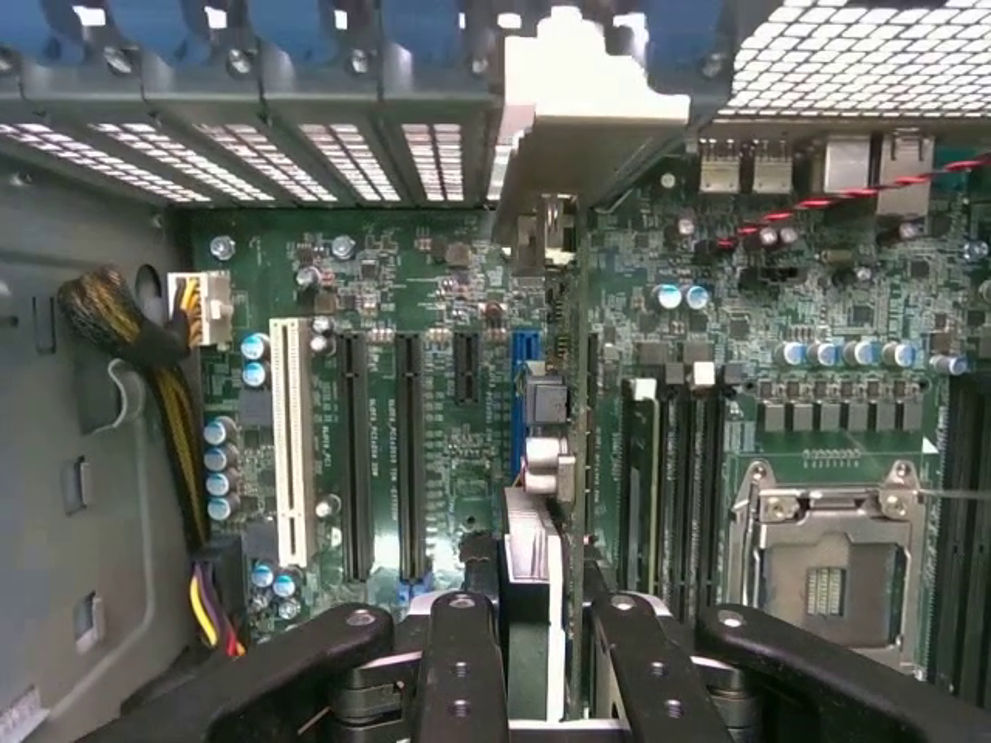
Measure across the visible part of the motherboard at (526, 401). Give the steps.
True size: about 27.3 cm
Edge pixels: (204, 384), (945, 424)
Size in the image = sqrt((945 - 204)^2 + (424 - 384)^2) = 742 px
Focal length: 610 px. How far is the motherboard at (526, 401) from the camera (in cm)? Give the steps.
Distance from the camera = focal length * true size / size in the image = 610 * 27.3 / 742 = 22.4 cm
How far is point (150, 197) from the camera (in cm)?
18.2
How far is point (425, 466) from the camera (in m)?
0.221
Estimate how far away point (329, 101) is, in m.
0.106
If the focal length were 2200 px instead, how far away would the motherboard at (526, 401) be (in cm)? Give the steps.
Distance from the camera = focal length * true size / size in the image = 2200 * 27.3 / 742 = 80.9 cm
